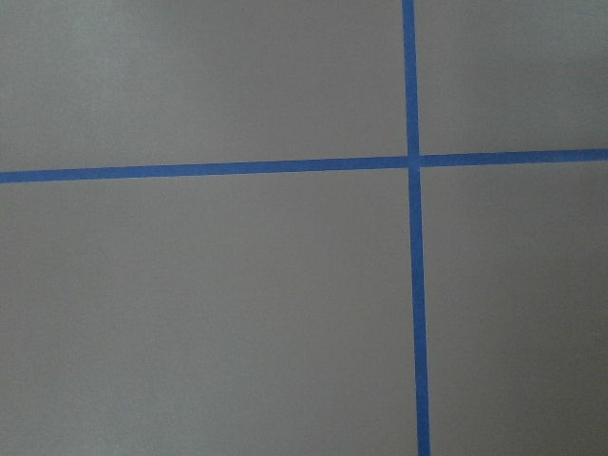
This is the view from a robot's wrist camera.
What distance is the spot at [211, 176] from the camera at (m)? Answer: 0.385
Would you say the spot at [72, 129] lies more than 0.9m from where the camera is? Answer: no
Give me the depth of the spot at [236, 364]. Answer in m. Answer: 0.378
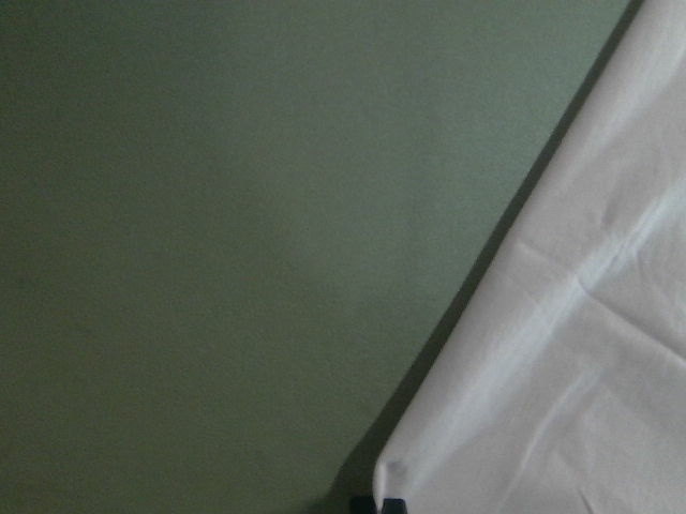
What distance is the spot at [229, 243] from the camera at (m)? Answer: 0.155
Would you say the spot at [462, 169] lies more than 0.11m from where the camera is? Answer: yes
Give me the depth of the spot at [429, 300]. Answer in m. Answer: 0.168
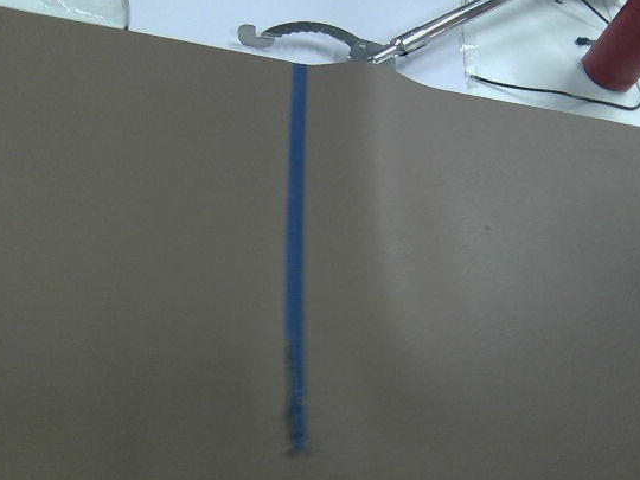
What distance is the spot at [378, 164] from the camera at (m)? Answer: 0.350
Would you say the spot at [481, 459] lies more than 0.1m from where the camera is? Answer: yes
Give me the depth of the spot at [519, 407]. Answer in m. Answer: 0.285
